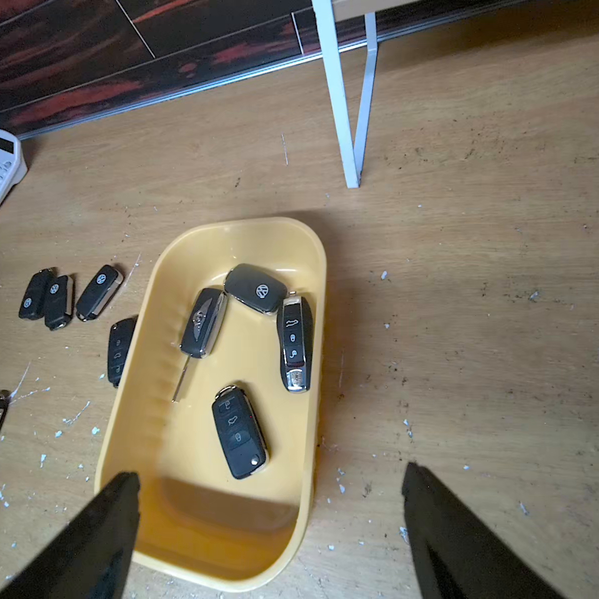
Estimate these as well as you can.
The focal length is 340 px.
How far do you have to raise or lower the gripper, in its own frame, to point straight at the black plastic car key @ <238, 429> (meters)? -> down by 0.127
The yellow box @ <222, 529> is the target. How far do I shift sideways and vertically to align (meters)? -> left by 0.034 and down by 0.185
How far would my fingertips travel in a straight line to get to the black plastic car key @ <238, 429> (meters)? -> 0.190
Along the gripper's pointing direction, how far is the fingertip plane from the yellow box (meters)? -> 0.098
